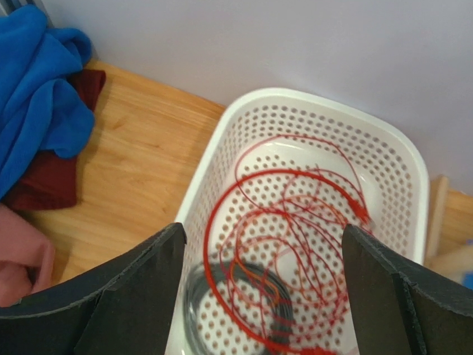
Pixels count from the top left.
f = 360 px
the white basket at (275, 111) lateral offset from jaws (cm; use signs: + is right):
+1.1
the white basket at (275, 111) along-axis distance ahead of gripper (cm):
27.4
